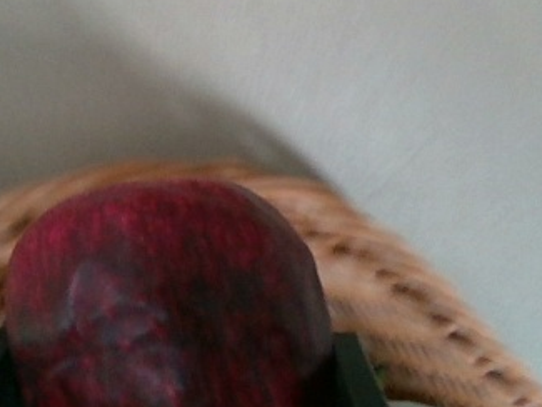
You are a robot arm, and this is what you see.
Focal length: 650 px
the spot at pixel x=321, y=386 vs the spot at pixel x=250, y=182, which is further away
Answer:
The spot at pixel x=250, y=182.
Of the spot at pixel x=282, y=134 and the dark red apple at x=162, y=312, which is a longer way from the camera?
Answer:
The spot at pixel x=282, y=134.
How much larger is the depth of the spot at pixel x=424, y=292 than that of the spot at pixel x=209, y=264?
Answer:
0.091 m.
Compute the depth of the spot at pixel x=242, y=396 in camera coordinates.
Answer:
0.126 m.
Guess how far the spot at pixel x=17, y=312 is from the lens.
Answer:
0.133 m.
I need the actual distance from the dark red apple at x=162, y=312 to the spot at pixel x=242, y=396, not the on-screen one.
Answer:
0.022 m.
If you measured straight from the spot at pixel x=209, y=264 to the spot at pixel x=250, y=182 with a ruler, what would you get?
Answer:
0.085 m.
